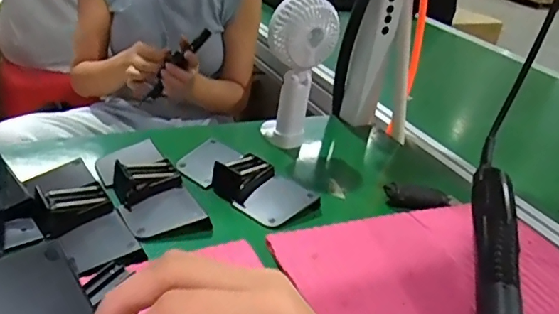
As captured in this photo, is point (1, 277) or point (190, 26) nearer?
point (1, 277)

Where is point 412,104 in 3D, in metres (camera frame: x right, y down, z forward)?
(0.498, -0.196, 1.919)

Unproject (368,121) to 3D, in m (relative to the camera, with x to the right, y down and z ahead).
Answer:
(0.137, -0.055, 0.792)

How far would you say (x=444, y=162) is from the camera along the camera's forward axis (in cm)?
72.4

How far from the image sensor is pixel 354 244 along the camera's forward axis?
1.636 feet

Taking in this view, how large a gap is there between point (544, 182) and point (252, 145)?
0.596 metres

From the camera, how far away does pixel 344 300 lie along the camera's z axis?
1.405ft

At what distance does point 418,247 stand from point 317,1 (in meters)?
0.301

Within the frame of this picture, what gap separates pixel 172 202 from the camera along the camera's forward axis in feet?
1.688

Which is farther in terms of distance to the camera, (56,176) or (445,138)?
(445,138)

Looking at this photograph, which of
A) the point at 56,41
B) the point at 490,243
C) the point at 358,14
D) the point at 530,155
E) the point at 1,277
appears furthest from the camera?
the point at 56,41

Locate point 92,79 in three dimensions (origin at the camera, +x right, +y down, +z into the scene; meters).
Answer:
(-0.367, -0.151, 1.000)

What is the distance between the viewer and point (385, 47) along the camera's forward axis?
722mm

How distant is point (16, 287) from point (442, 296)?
1.150 feet

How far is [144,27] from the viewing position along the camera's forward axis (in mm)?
1000

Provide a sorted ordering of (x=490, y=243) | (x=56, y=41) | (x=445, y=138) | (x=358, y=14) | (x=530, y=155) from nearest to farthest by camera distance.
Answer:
(x=490, y=243), (x=358, y=14), (x=530, y=155), (x=56, y=41), (x=445, y=138)

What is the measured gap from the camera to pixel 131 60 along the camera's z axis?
0.852 metres

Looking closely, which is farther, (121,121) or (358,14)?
(121,121)

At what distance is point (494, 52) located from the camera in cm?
139.1

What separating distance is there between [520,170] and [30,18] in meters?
1.388

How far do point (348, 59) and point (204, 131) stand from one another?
242 millimetres

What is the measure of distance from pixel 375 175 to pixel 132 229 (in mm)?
341

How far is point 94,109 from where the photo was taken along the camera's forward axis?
101.1 cm
